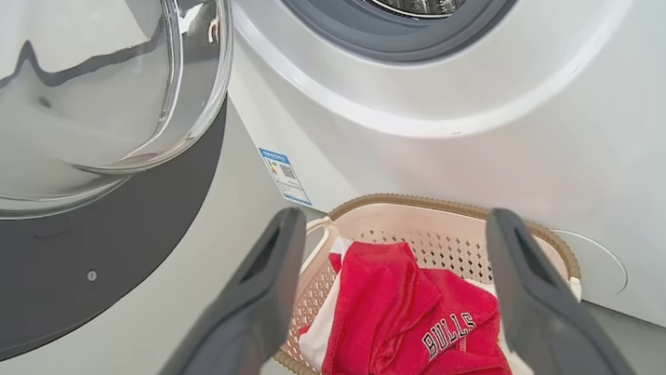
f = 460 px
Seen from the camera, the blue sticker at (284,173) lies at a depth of 72 cm.
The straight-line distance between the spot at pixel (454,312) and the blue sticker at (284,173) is 38 cm.
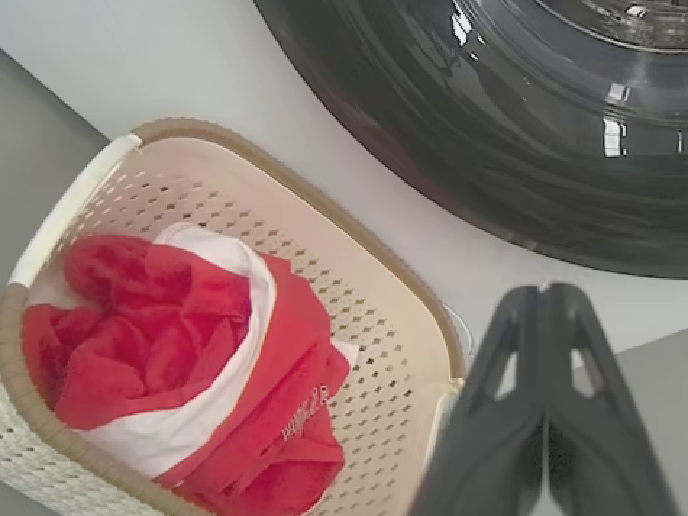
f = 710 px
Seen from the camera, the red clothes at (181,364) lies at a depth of 40 cm.
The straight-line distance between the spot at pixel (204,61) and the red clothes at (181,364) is 20 cm.
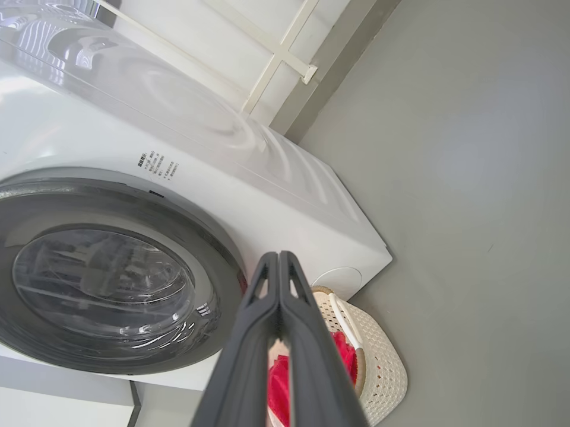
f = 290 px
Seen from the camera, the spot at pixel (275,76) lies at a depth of 120 cm.
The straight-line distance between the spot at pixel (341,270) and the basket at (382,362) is 18 cm.
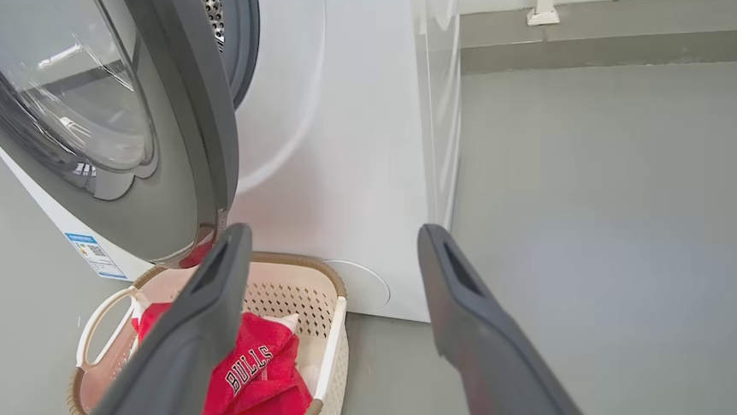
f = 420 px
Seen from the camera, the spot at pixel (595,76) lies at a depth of 98 cm.
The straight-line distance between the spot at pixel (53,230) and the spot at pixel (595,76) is 126 cm.
